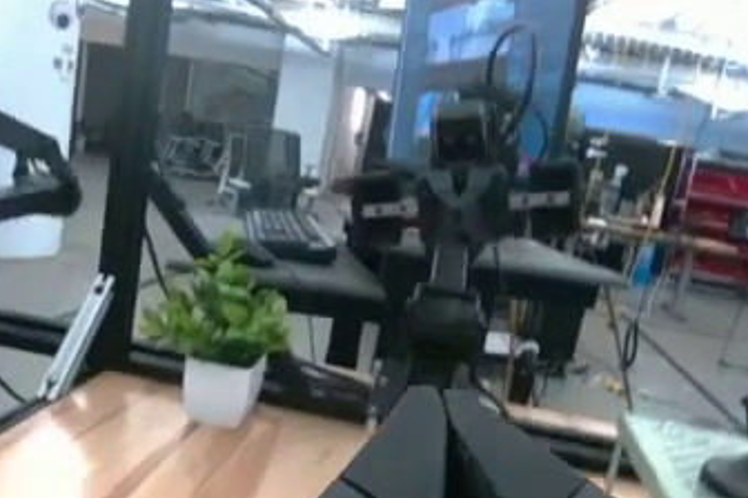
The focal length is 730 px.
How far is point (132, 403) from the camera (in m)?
0.738
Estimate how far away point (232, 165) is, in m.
4.478
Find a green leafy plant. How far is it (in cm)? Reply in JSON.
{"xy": [221, 316], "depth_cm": 67.1}
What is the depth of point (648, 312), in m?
4.539
